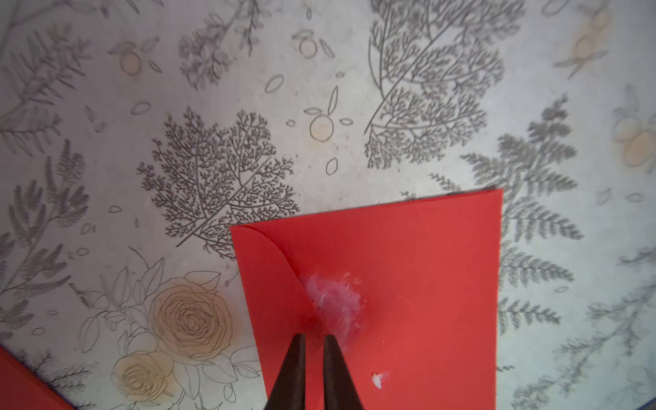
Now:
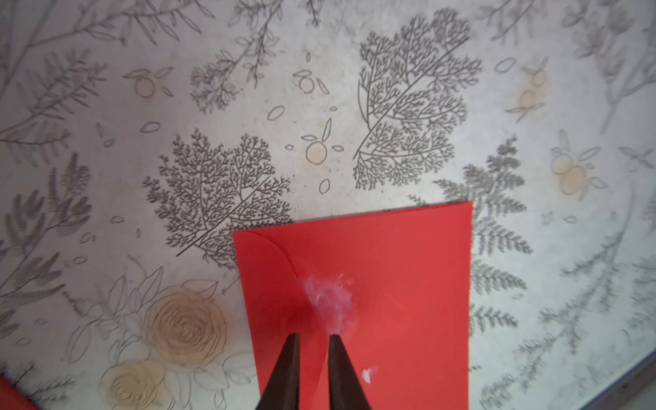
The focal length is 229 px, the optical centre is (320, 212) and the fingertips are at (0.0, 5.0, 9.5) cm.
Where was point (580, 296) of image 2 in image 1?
[641, 289]
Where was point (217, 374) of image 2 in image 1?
[225, 367]
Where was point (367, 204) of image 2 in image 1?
[381, 186]
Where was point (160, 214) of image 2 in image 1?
[157, 202]
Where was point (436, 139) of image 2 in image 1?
[464, 105]
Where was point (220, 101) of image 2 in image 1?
[212, 74]
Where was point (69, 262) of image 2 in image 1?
[73, 253]
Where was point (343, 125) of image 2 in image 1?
[352, 94]
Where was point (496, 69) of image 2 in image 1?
[544, 11]
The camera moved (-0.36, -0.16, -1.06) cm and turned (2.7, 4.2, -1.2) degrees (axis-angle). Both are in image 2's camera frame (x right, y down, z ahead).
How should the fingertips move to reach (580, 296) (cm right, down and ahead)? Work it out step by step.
Same point in image 1: (641, 289)
Lens distortion: small
With the camera's turn undone = (641, 289) rotated by (-2.7, -4.2, 1.2) degrees = (599, 300)
Shift in x = 599 − 580 = 19 px
Pixels from centre = 599 − 320 = 279 px
Depth = (focal length × move right − pixels from centre × move ahead) ÷ shift = (229 × (-0.36) − 279 × (-1.06)) ÷ 19 = (-82.44 − (-295.74)) ÷ 19 = 213.3 ÷ 19 = 11.2 cm
Right of the camera ≈ 12.8 cm
Down from the camera ≈ 3.8 cm
Offset = (right, down, depth) − fingertips = (12.8, 3.8, 11.2) − (0.0, 5.0, 9.5) = (12.8, -1.2, 1.7) cm
Would the fingertips close on that exact spot? no
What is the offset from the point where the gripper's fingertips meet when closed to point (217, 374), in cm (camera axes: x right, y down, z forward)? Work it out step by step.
Same point in image 1: (225, 367)
Lens distortion: small
With the camera's turn undone = (225, 367) rotated by (-2.7, -4.2, 1.2) degrees = (197, 387)
Shift in x = 197 − 217 = -20 px
Pixels from centre = 197 − 320 = -123 px
Depth = (focal length × move right − pixels from centre × move ahead) ÷ shift = (229 × (-0.36) − (-123) × (-1.06)) ÷ (-20) = (-82.44 − 130.38) ÷ (-20) = -212.82 ÷ (-20) = 10.6 cm
Right of the camera ≈ -4.7 cm
Down from the camera ≈ 7.0 cm
Offset = (right, down, depth) − fingertips = (-4.7, 7.0, 10.6) − (0.0, 5.0, 9.5) = (-4.7, 2.0, 1.1) cm
Would the fingertips close on that exact spot? no
